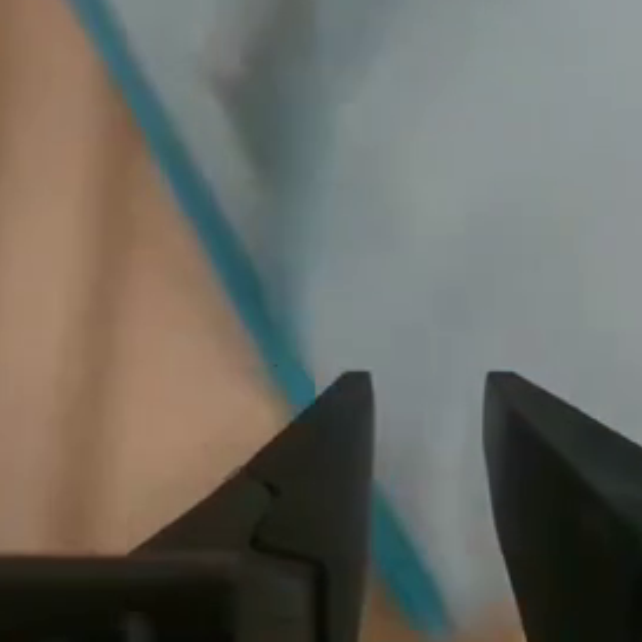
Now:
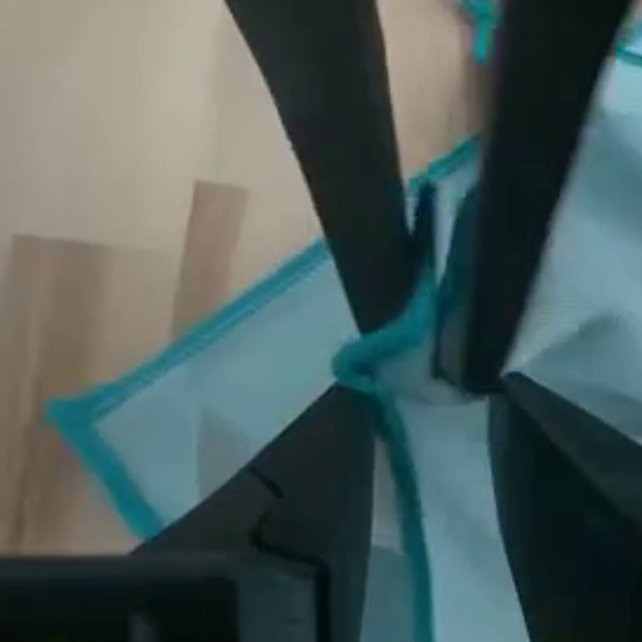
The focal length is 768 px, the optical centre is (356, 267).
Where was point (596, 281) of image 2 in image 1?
out of view
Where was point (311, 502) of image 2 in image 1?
on the gripper
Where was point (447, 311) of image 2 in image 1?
moved
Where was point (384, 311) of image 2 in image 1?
moved
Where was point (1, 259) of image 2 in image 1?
out of view
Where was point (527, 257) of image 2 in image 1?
moved
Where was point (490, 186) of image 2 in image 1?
moved
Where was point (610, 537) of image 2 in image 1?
on the gripper
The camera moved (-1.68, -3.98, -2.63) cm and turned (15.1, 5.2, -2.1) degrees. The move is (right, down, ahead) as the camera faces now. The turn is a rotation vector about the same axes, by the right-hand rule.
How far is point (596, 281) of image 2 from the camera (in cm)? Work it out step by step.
Same point in image 1: out of view, so can't triangulate
Depth by eye: about 23.5 cm
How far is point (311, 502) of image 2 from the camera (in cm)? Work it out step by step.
Same point in image 1: it moves with the camera, so can't triangulate
Depth by eye: about 6.6 cm
